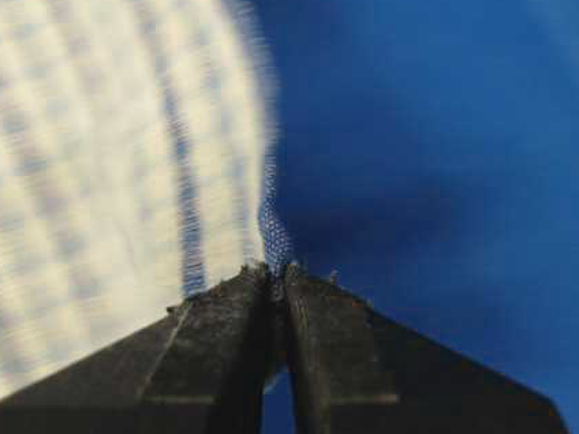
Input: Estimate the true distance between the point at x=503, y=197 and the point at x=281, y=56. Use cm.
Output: 7.2 cm
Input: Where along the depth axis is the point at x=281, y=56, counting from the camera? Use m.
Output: 0.249 m
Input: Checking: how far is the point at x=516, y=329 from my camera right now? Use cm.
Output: 22.5 cm
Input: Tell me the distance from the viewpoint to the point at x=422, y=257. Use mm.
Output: 232 mm
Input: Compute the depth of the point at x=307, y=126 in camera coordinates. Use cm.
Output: 24.3 cm
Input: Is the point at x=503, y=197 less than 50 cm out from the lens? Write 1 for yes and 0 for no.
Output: 1
